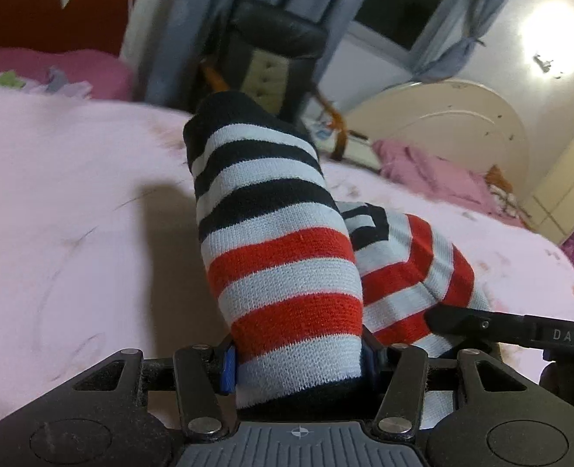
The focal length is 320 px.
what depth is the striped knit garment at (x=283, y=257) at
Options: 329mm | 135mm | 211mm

135mm

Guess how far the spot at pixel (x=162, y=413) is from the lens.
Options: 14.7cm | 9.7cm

14.7cm

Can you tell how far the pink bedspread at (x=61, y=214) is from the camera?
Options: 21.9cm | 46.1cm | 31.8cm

21.9cm

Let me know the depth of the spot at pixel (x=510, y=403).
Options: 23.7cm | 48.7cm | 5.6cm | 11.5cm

5.6cm

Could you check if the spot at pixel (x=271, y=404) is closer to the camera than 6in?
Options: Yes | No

Yes

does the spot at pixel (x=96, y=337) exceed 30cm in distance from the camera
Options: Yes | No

No

